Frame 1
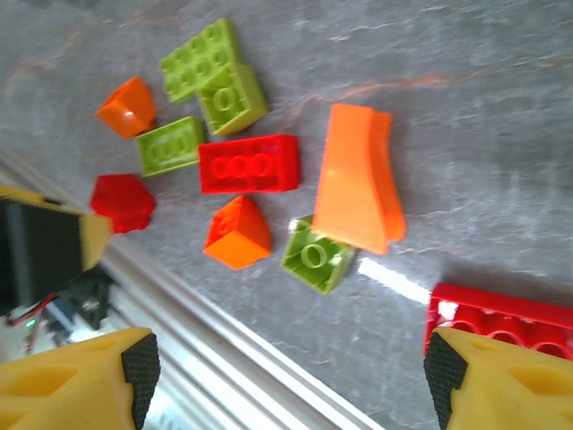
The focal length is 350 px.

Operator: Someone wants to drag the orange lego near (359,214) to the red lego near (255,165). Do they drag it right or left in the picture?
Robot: left
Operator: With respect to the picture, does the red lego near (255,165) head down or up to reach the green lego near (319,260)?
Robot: down
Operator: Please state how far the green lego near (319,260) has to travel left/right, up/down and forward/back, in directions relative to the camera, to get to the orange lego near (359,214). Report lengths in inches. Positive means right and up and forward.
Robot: (0.6, 1.0, -1.2)
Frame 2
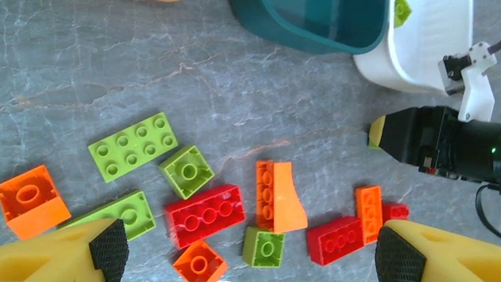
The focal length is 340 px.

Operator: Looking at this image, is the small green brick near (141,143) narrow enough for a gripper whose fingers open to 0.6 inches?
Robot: no
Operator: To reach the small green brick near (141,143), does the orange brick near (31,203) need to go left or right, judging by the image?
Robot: right
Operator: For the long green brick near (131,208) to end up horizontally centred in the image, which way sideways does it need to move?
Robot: right
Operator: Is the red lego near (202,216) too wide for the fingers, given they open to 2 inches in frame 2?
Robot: no
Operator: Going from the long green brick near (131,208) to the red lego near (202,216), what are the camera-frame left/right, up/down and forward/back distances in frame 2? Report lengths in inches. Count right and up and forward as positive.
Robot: (2.1, -0.4, 0.7)
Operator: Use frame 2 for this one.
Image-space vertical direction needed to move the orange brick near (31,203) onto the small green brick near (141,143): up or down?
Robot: up
